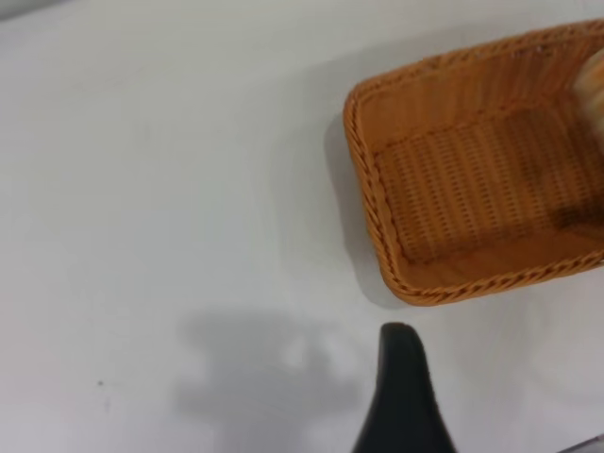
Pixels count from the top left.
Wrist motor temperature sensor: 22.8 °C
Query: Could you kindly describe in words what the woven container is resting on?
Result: The woven container is resting on a smooth, white surface.
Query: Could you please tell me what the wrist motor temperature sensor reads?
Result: The wrist motor temperature sensor reads 22.8 °C.
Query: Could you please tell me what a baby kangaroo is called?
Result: A joey
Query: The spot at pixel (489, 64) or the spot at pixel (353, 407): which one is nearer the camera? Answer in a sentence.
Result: The spot at pixel (353, 407) is the nearer one.
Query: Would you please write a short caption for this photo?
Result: A brown wicker basket seen from above by a robot's camera.
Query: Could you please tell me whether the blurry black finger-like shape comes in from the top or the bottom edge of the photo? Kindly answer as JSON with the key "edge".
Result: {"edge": "bottom"}
